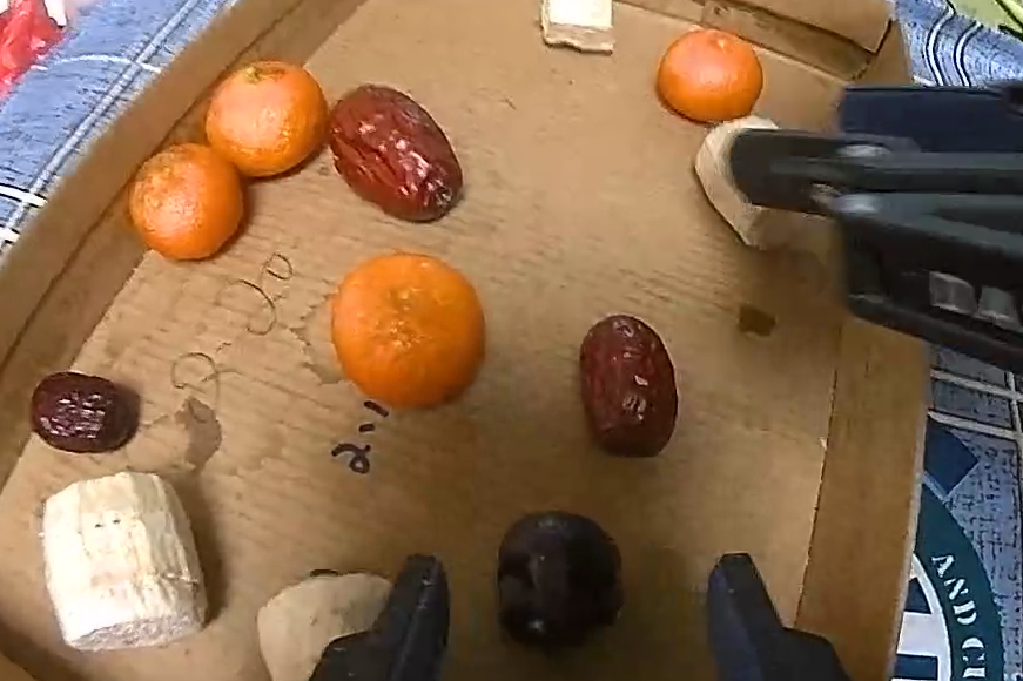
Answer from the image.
### Looking at the picture, what's the actual width of the dark round fruit at <559, 565>?
Options: 5 cm | 2 cm
2 cm

